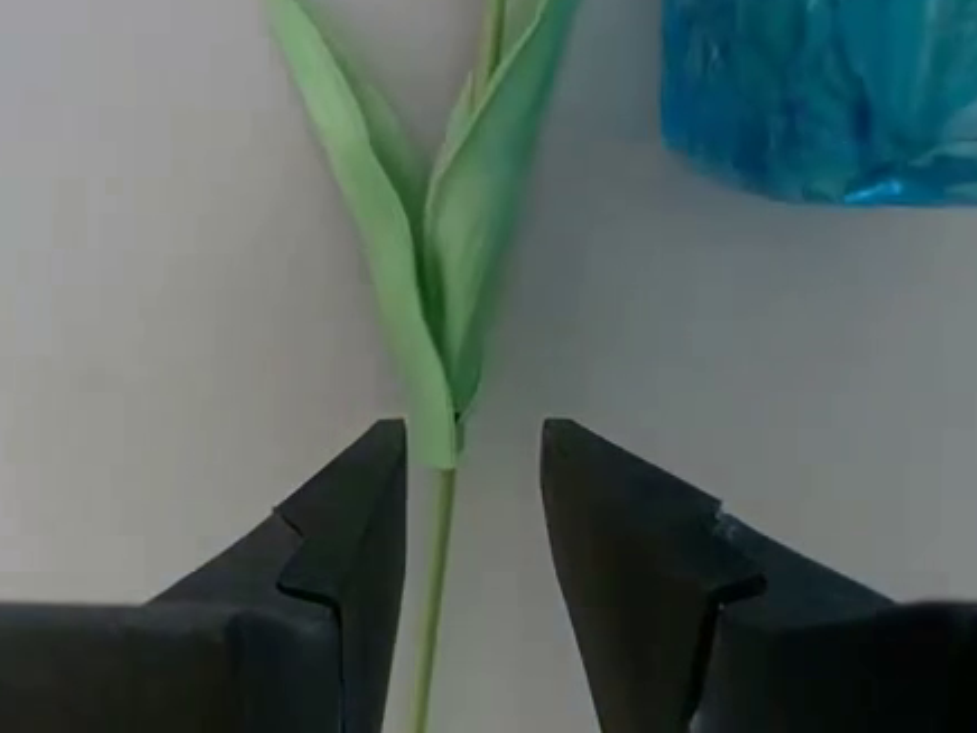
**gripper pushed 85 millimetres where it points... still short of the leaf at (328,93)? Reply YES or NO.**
NO

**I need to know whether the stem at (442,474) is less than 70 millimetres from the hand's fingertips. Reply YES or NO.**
YES

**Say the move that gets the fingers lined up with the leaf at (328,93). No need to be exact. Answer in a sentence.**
Slide 26 millimetres left and 52 millimetres up.

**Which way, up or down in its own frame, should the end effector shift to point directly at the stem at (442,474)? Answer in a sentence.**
Shift down.

